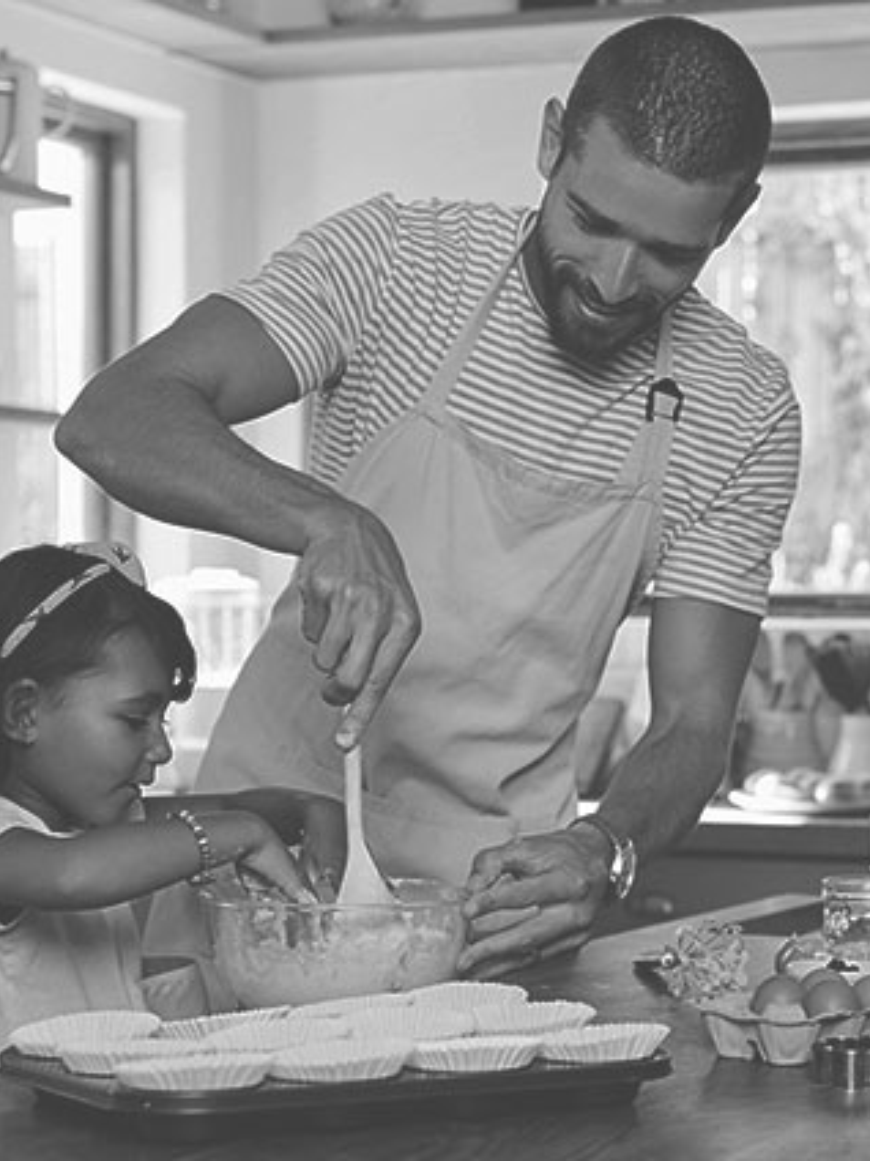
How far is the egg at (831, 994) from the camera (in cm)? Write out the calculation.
Endpoints: (801, 996), (857, 996)
Physical size ~ 4.2 cm
Size in the image = 857 - 801 = 56 px
Focal length ~ 2770 px
Distance from the camera = focal length * physical size / size in the image = 2770 * 4.2 / 56 = 207.8 cm
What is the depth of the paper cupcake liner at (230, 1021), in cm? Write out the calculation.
Endpoints: (155, 1034), (288, 1016)
Physical size ~ 9.4 cm
Size in the image = sqrt((288 - 155)**2 + (1034 - 1016)**2) = 134 px
Distance from the camera = focal length * physical size / size in the image = 2770 * 9.4 / 134 = 194.3 cm
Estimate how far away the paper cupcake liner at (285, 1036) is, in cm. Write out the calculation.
Endpoints: (205, 1045), (349, 1025)
Physical size ~ 9.9 cm
Size in the image = sqrt((349 - 205)**2 + (1045 - 1025)**2) = 145 px
Distance from the camera = focal length * physical size / size in the image = 2770 * 9.9 / 145 = 189.1 cm
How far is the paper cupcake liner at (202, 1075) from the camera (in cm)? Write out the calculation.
Endpoints: (115, 1077), (269, 1070)
Physical size ~ 9.8 cm
Size in the image = sqrt((269 - 115)**2 + (1077 - 1070)**2) = 154 px
Distance from the camera = focal length * physical size / size in the image = 2770 * 9.8 / 154 = 176.3 cm
